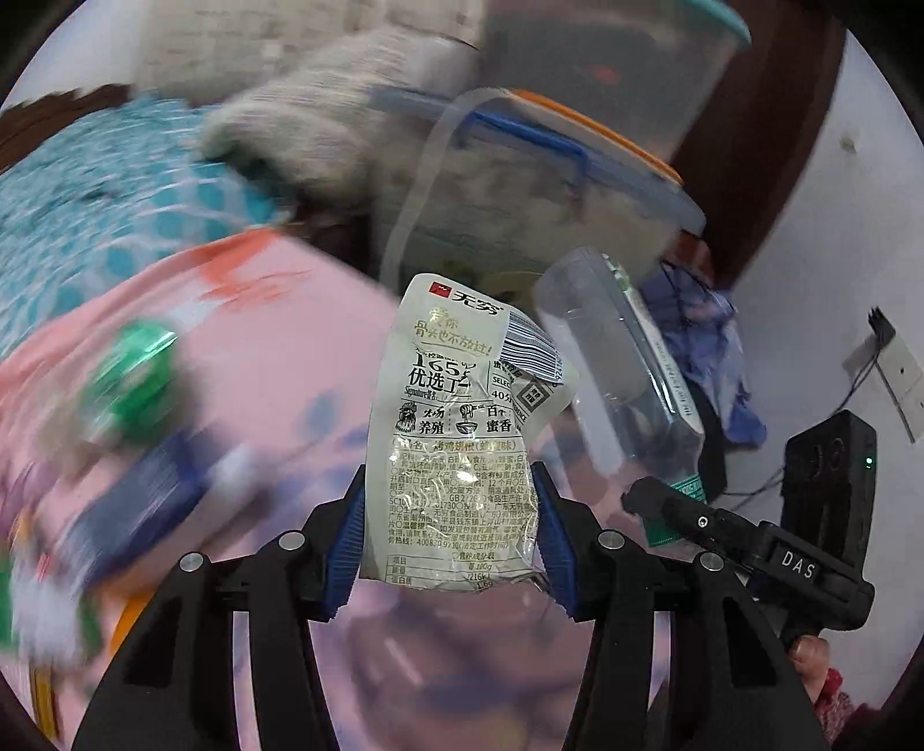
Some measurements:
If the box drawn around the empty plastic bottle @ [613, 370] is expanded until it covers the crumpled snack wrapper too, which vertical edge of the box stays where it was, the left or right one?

Right

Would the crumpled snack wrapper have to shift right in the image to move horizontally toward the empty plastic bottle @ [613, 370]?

Yes

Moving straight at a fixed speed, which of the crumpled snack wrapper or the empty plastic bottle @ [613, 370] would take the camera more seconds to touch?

The empty plastic bottle

